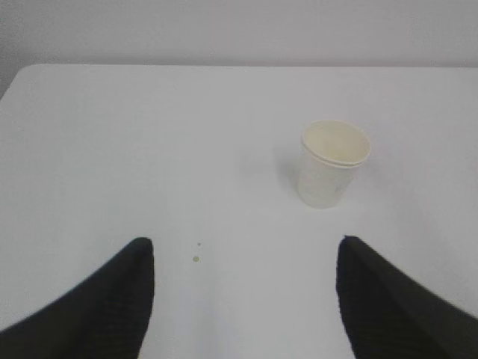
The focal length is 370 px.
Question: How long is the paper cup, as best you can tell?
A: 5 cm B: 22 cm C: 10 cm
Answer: C

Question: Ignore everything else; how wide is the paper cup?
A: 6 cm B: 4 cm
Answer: A

